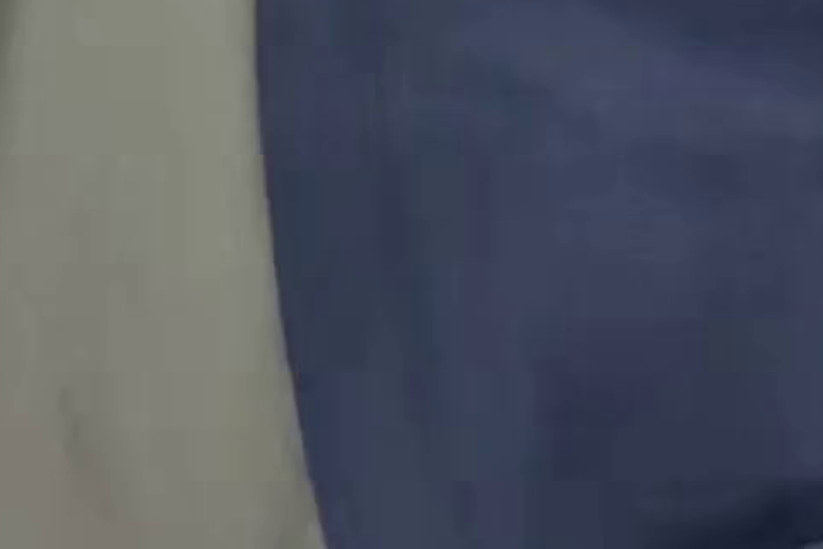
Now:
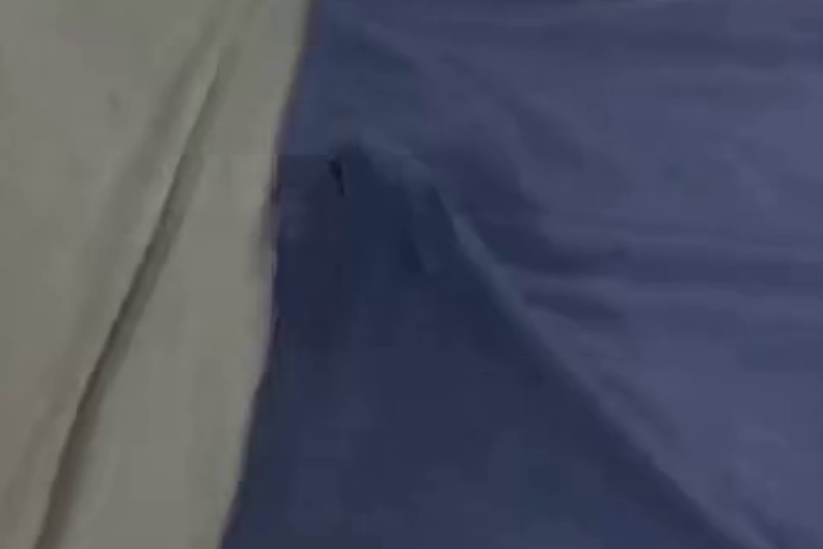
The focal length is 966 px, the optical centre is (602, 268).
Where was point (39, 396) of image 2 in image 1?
out of view
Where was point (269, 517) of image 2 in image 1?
out of view
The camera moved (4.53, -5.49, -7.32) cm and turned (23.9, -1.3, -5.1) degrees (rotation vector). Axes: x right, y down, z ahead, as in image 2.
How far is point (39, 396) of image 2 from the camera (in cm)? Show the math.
Same point in image 1: out of view, so can't triangulate
Depth ≈ 23.7 cm
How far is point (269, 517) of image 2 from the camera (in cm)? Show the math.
Same point in image 1: out of view, so can't triangulate
Depth ≈ 23.4 cm
